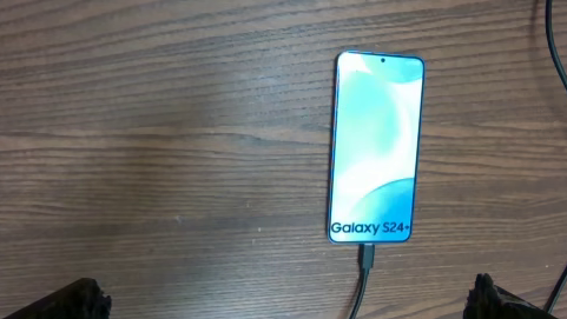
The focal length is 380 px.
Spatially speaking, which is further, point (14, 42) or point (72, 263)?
point (72, 263)

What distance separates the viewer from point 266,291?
323 mm

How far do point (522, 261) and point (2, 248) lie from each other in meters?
0.449

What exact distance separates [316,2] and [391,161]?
5.61 inches

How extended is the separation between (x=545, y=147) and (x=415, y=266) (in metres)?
0.167

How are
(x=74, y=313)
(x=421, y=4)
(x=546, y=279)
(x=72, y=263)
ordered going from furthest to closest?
1. (x=546, y=279)
2. (x=421, y=4)
3. (x=72, y=263)
4. (x=74, y=313)

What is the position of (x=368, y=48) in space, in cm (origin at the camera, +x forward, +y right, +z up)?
(31.5, 7.0, 9.1)

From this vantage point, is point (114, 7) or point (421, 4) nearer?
point (114, 7)

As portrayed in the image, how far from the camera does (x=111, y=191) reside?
0.293m

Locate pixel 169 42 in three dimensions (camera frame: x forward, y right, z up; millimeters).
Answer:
(289, -85, 87)

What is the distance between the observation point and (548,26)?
0.327 meters

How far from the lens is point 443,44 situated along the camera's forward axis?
0.326 metres

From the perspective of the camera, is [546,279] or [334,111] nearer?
[334,111]

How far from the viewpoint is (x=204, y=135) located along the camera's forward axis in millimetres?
301

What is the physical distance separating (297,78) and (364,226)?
0.444 feet

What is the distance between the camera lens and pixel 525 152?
0.350m

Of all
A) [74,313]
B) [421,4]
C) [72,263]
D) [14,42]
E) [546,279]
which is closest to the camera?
[74,313]

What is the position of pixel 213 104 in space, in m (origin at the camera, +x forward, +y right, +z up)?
(0.299, -0.054, 0.043)

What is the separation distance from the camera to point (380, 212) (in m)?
0.323

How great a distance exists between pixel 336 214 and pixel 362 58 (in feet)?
0.423

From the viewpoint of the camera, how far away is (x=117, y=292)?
0.302m

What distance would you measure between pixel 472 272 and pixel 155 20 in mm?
351

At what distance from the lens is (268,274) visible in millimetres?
321
